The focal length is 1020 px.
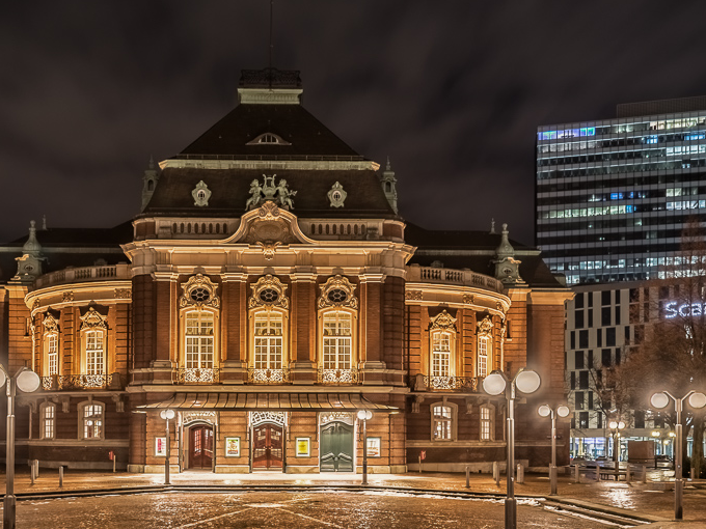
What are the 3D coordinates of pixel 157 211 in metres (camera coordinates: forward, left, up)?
(50.27, 9.69, 2.65)

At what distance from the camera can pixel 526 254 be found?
64.5m

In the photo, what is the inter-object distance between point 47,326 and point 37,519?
3011 cm

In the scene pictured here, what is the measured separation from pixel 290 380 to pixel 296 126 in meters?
14.6

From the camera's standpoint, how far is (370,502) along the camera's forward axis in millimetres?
34067

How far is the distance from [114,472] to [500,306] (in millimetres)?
24346

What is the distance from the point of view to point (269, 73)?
58.2m

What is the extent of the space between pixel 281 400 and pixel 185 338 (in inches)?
231

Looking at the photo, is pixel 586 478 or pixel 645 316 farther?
pixel 645 316

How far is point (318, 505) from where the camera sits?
32.6m

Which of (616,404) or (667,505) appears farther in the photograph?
(616,404)

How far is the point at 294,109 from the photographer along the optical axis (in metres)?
57.4

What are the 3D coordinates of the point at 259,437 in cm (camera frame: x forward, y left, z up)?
(4975, 460, -846)

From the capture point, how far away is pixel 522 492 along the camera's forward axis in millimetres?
39014

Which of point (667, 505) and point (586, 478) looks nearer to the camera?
point (667, 505)

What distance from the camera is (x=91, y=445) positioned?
176 ft

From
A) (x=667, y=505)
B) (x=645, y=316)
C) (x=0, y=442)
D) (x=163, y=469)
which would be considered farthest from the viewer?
(x=645, y=316)

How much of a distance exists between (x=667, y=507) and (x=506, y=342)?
94.6 ft

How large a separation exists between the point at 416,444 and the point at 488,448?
188 inches

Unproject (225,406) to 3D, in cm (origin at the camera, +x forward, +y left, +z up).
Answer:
(4780, 598, -667)

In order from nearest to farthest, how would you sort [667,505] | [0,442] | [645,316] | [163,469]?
[667,505] → [163,469] → [0,442] → [645,316]

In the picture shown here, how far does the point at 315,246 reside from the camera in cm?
5045

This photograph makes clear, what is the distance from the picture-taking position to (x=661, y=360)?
5530cm
